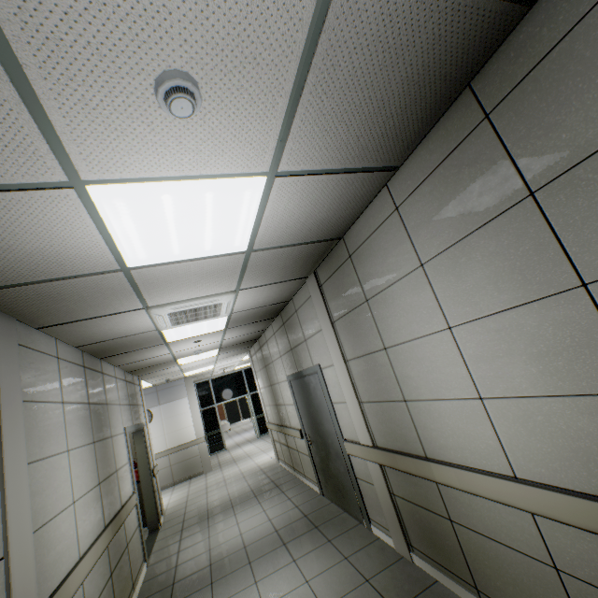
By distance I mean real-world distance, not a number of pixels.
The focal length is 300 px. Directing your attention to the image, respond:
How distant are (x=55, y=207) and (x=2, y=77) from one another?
0.70m

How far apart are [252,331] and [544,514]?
209 inches

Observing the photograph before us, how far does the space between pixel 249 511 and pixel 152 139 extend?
21.3 feet

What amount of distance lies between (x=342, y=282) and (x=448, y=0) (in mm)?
2337

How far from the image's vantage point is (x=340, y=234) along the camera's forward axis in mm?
2969

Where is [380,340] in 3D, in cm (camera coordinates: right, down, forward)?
(78, 40, 285)

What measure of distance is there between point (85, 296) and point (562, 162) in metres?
3.31

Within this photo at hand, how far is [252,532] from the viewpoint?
4836 millimetres

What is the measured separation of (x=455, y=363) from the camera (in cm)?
209

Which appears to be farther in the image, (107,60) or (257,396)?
(257,396)

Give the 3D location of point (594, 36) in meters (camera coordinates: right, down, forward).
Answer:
(1.15, -1.02, 1.16)

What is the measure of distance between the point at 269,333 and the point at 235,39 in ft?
19.0

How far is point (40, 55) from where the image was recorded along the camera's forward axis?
0.95 m

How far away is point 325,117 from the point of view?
1.53 meters

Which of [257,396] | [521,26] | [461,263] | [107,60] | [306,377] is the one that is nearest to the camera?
[107,60]

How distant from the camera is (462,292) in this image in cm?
192

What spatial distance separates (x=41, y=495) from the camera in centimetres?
243

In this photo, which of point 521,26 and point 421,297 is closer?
point 521,26

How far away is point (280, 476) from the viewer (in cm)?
725

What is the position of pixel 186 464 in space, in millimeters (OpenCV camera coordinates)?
(-3810, 5612, 10117)

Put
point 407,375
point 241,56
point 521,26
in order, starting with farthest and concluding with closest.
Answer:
point 407,375
point 521,26
point 241,56

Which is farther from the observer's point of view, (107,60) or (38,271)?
(38,271)

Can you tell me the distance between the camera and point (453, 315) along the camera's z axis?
2025 mm
